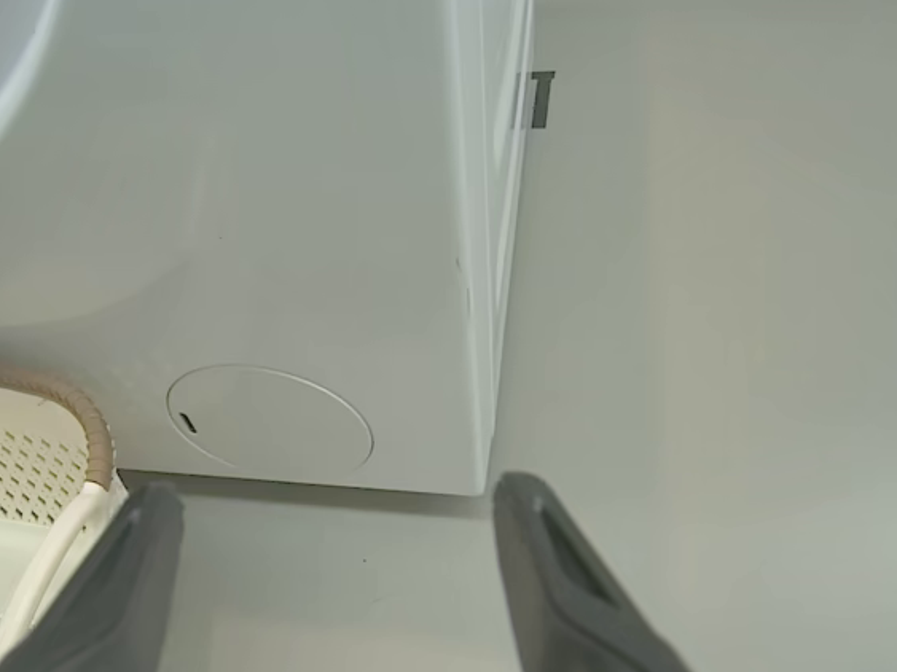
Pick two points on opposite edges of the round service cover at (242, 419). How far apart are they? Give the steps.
Physical span ≈ 10.8 cm
Endpoints: (168, 413), (371, 431)
Span in pixels = √((371 − 168)² + (431 − 413)²) = 204 px
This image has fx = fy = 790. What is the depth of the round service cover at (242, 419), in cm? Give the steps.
Distance from the camera = focal length × physical span / span in pixels = 790 × 10.8 / 204 = 41.8 cm
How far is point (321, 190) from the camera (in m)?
0.27
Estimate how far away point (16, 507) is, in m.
0.49
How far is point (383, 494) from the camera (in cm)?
46.8
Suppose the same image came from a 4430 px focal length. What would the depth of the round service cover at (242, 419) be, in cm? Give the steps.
Distance from the camera = focal length × physical span / span in pixels = 4430 × 10.8 / 204 = 234.5 cm
